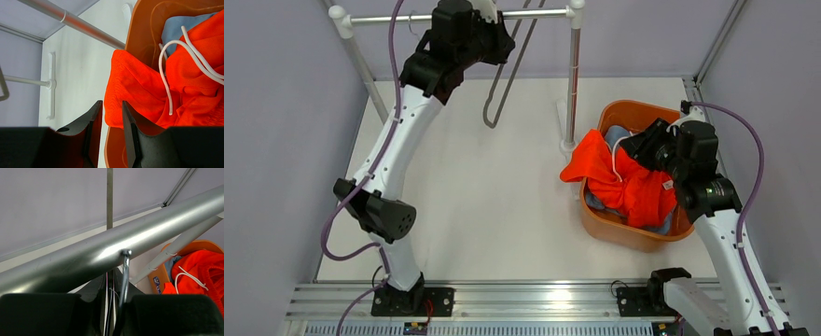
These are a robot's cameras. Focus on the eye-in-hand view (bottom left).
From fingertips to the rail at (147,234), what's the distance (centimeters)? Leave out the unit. 7.0
